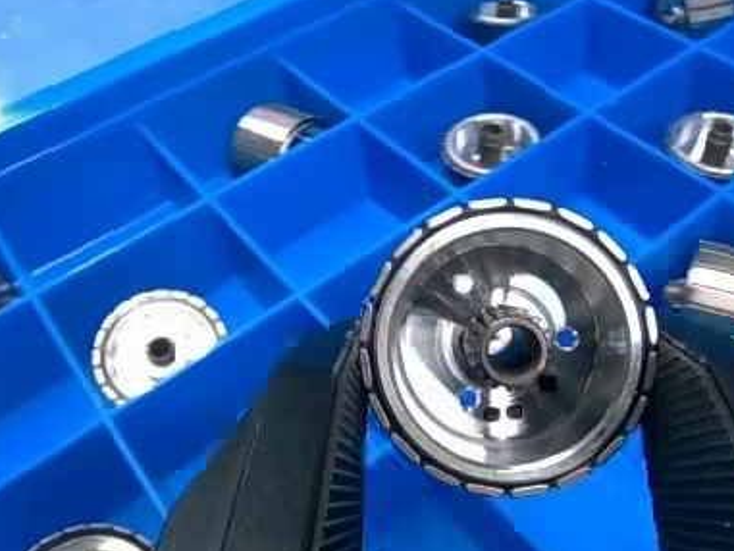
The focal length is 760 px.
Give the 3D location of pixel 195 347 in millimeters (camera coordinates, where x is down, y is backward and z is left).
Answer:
(19, -209, 46)

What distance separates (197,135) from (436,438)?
202 millimetres

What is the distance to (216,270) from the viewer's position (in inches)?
9.58

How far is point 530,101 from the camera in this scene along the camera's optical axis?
259 millimetres

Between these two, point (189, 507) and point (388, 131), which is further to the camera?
point (388, 131)

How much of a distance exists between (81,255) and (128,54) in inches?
2.72

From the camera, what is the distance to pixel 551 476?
3.43 inches

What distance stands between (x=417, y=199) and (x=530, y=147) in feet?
0.128

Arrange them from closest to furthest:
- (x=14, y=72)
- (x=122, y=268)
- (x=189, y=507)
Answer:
(x=189, y=507), (x=122, y=268), (x=14, y=72)

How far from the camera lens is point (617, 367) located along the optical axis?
0.087 metres

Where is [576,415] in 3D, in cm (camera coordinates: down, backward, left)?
(1.6, -8.9, -2.5)

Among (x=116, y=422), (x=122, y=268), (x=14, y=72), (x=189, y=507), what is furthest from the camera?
(x=14, y=72)

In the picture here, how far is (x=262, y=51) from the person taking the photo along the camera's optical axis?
0.267 m

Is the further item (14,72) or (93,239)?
(14,72)

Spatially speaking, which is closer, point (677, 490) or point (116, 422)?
point (677, 490)

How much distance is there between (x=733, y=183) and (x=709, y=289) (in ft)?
0.128

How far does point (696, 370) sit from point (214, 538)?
0.161 feet

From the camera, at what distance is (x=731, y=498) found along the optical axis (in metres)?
0.066

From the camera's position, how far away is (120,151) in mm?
254

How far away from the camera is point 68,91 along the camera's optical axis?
0.239 m

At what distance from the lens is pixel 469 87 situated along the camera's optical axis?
0.269m

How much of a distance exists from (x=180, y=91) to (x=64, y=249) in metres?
0.066

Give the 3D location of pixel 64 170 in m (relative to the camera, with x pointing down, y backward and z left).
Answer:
(-0.033, -0.246, 0.096)
